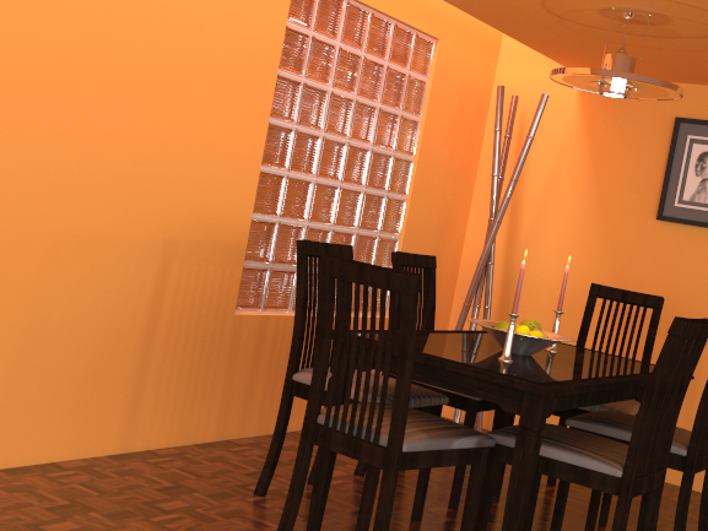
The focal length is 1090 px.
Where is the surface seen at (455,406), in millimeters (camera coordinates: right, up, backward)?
(339, -469, -3642)

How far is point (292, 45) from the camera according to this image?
3937 mm

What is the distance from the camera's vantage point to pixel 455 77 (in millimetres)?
4936

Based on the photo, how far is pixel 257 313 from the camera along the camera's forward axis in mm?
4054

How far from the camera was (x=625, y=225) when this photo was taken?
4.87m

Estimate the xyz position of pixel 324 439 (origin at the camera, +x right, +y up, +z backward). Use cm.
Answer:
(-7, -43, -270)

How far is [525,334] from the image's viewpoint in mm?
3224

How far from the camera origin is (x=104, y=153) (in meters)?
3.25

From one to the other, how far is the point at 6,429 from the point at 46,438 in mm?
159

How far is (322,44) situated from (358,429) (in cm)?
189

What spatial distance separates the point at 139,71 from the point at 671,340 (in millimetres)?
1741

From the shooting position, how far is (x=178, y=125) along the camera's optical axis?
3.49 metres

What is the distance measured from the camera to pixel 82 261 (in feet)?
10.7

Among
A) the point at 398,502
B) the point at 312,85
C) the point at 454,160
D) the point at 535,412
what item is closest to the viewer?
the point at 535,412

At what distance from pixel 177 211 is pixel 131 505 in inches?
39.3

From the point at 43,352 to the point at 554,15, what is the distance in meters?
2.07

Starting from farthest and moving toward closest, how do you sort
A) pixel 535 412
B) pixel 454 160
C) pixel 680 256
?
pixel 454 160, pixel 680 256, pixel 535 412

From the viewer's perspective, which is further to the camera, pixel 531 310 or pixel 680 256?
pixel 531 310

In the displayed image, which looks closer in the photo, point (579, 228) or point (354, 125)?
point (354, 125)

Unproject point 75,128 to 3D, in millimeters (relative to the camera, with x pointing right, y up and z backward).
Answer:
(-808, 398, -3133)

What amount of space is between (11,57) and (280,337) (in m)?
1.65

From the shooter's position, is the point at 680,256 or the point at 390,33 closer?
the point at 390,33

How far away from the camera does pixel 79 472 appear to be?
3.25 meters
